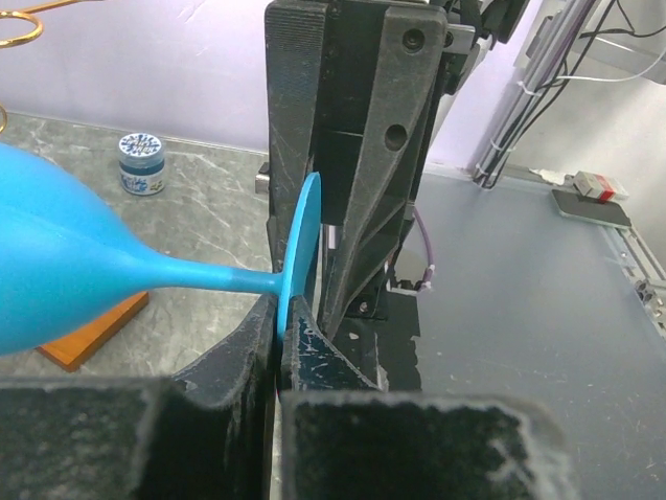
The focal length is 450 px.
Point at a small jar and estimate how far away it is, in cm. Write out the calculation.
Pixel: (142, 157)
Endpoints: (142, 133), (142, 195)
Span in the image = 195 - 133 = 62 px
Real span ~ 8.9 cm
Distance = focal length * real span / span in the image = 450 * 8.9 / 62 = 64.6 cm
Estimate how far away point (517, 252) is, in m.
0.734
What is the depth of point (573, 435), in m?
0.523
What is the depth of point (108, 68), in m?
0.759
